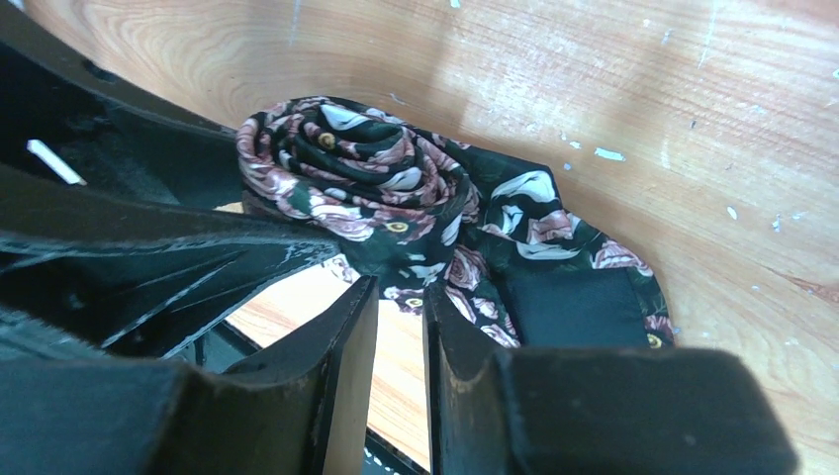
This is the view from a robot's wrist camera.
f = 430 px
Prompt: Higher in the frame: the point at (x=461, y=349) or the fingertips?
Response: The fingertips are higher in the frame.

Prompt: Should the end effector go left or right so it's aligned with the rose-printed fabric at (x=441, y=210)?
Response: I'm going with right.

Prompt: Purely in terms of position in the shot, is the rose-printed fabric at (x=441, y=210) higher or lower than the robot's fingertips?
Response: The rose-printed fabric at (x=441, y=210) is higher in the shot.

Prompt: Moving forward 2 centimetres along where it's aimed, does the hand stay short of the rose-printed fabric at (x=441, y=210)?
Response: No

